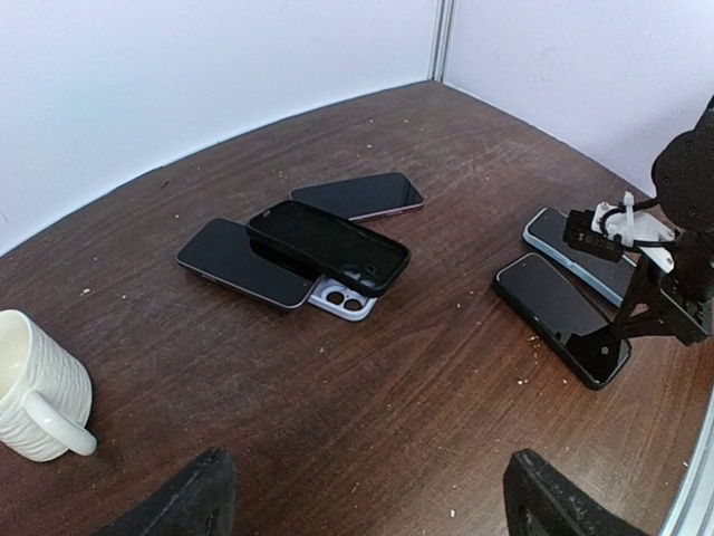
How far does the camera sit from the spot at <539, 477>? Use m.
0.074m
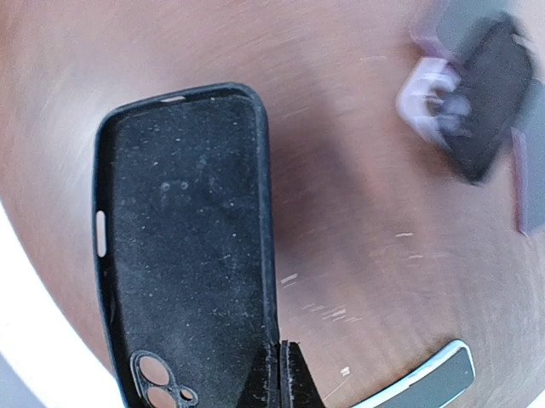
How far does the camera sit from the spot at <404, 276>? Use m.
0.202m
